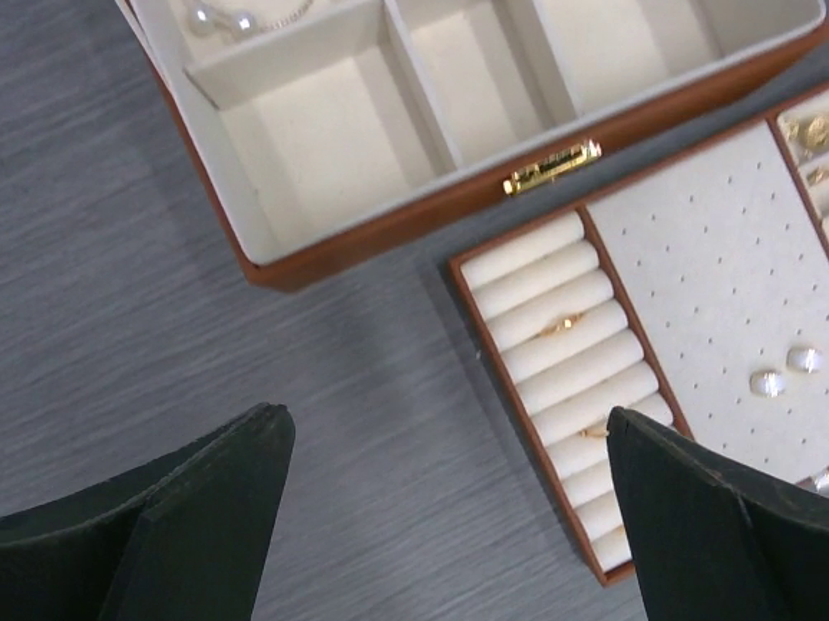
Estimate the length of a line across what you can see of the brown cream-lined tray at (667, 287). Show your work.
Physical span ≈ 15.0 cm
Edge pixels: (669, 161), (815, 475)
Span in pixels = sqrt((815 - 669)^2 + (475 - 161)^2) = 346 px
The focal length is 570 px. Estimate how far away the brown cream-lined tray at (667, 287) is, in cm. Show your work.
Distance = focal length * physical span / span in pixels = 570 * 15.0 / 346 = 24.7 cm
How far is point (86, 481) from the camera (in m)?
0.247
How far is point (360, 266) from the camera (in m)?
0.252
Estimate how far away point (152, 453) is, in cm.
24.9
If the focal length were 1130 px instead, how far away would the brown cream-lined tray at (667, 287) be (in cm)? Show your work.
Distance = focal length * physical span / span in pixels = 1130 * 15.0 / 346 = 49.0 cm
